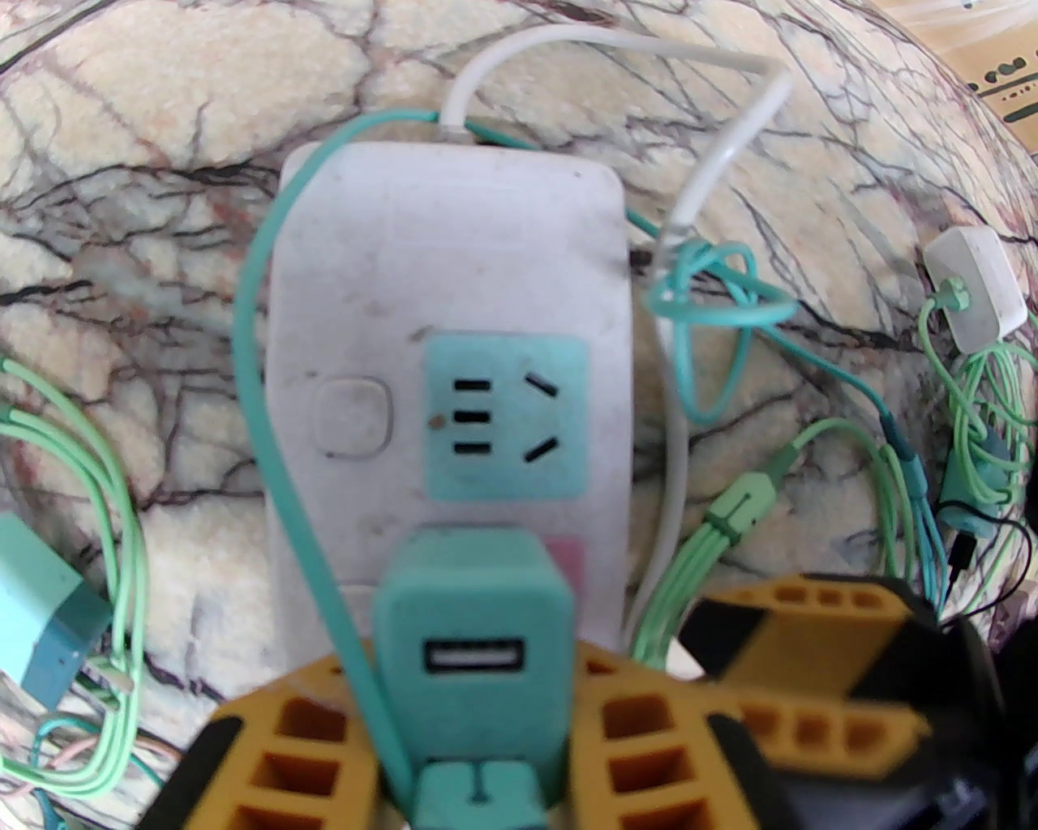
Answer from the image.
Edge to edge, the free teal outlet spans 0.03 m.
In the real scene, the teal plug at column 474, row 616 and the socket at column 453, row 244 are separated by 0.07 m, point to point.
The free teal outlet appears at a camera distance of 0.11 m.
